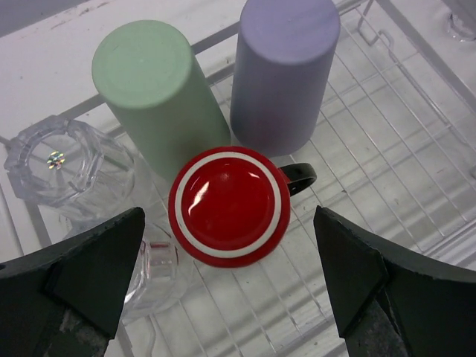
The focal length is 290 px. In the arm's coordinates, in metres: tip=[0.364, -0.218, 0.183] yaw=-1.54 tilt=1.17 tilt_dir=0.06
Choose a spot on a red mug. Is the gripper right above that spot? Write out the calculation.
Red mug: at (230, 201)
Where the gripper would land: (231, 238)
Offset right in the picture ~ 0.000 m
Offset up in the picture ~ 0.024 m
Picture right, in the arm's axes = (cos(yaw), sin(yaw)) = (cos(-1.54), sin(-1.54)) = (0.031, -1.000)
Picture up, in the arm's axes = (-sin(yaw), cos(yaw)) = (1.000, 0.031)
Move = offset right * picture right + offset up * picture up = 0.000 * (0.031, -1.000) + 0.024 * (1.000, 0.031) = (0.024, 0.001) m
Goal = tip + move = (0.364, -0.218) + (0.024, 0.001) = (0.388, -0.217) m
Length of the move = sqrt(0.024**2 + 0.001**2) = 0.024 m
Lined up (within 0.02 m)? 0.024 >= 0.02, so no
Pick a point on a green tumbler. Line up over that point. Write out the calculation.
Green tumbler: at (147, 74)
Where the gripper would land: (231, 238)
Offset right in the picture ~ -0.045 m
Offset up in the picture ~ 0.085 m
Picture right, in the arm's axes = (cos(yaw), sin(yaw)) = (cos(-1.54), sin(-1.54)) = (0.031, -1.000)
Picture up, in the arm's axes = (-sin(yaw), cos(yaw)) = (1.000, 0.031)
Move = offset right * picture right + offset up * picture up = -0.045 * (0.031, -1.000) + 0.085 * (1.000, 0.031) = (0.084, 0.048) m
Goal = tip + move = (0.364, -0.218) + (0.084, 0.048) = (0.448, -0.170) m
Length of the move = sqrt(0.084**2 + 0.048**2) = 0.097 m
Lined up already (within 0.02 m)? 0.097 >= 0.02, so no
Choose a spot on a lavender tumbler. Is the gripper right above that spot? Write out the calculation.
Lavender tumbler: at (288, 37)
Where the gripper would land: (231, 238)
Offset right in the picture ~ 0.035 m
Offset up in the picture ~ 0.108 m
Picture right, in the arm's axes = (cos(yaw), sin(yaw)) = (cos(-1.54), sin(-1.54)) = (0.031, -1.000)
Picture up, in the arm's axes = (-sin(yaw), cos(yaw)) = (1.000, 0.031)
Move = offset right * picture right + offset up * picture up = 0.035 * (0.031, -1.000) + 0.108 * (1.000, 0.031) = (0.109, -0.032) m
Goal = tip + move = (0.364, -0.218) + (0.109, -0.032) = (0.473, -0.250) m
Length of the move = sqrt(0.109**2 + (-0.032)**2) = 0.114 m
Lined up (within 0.02 m)? 0.114 >= 0.02, so no
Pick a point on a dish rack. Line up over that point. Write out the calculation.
Dish rack: at (390, 150)
Where the gripper would land: (231, 238)
Offset right in the picture ~ 0.172 m
Offset up in the picture ~ 0.115 m
Picture right, in the arm's axes = (cos(yaw), sin(yaw)) = (cos(-1.54), sin(-1.54)) = (0.031, -1.000)
Picture up, in the arm's axes = (-sin(yaw), cos(yaw)) = (1.000, 0.031)
Move = offset right * picture right + offset up * picture up = 0.172 * (0.031, -1.000) + 0.115 * (1.000, 0.031) = (0.120, -0.168) m
Goal = tip + move = (0.364, -0.218) + (0.120, -0.168) = (0.484, -0.386) m
Length of the move = sqrt(0.120**2 + (-0.168)**2) = 0.206 m
Lined up already (within 0.02 m)? 0.206 >= 0.02, so no
